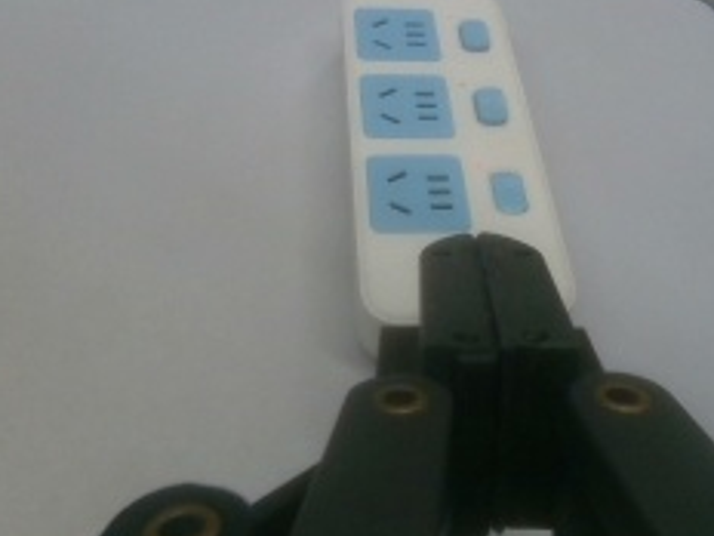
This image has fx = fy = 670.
Could you estimate how far the spot at (x=423, y=26) is from the camera? Answer: approximately 27.7 centimetres
Could you estimate how far the spot at (x=601, y=152) is from the camera? Answer: approximately 28.4 centimetres
Could you estimate how far the spot at (x=521, y=155) is from the camera? Answer: approximately 24.2 centimetres
Could you estimate how far the spot at (x=183, y=377) is from the camera? Answer: approximately 22.2 centimetres
Could you estimate how far the spot at (x=610, y=485) is from the camera? Answer: approximately 6.1 centimetres
